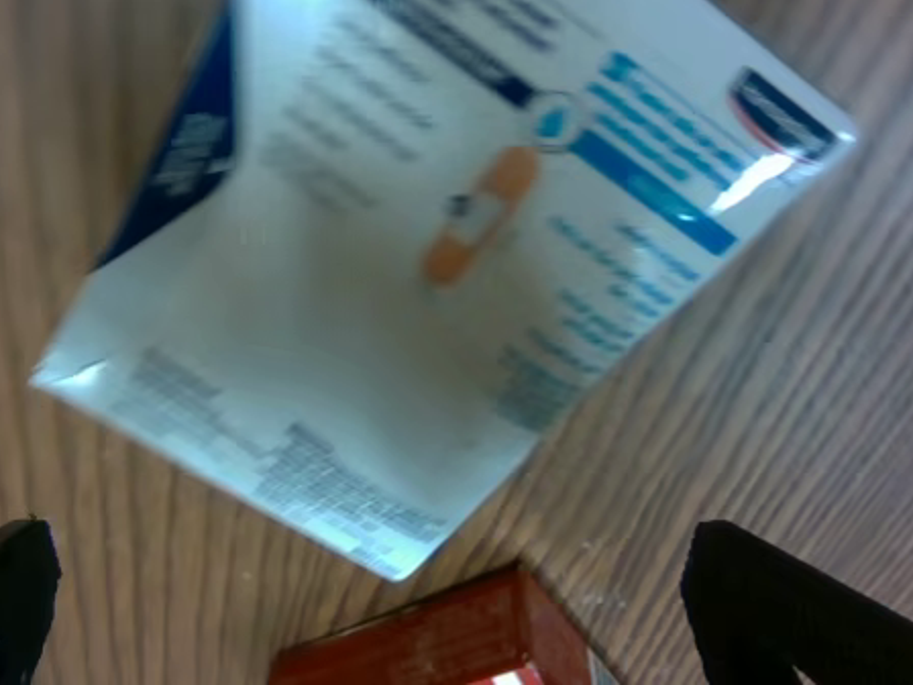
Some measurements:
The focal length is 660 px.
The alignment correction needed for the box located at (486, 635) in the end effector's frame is 3 cm to the right and 7 cm down.
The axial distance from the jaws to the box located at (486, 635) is 4 cm.
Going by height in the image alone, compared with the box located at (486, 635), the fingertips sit higher.
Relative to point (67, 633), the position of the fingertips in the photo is higher.
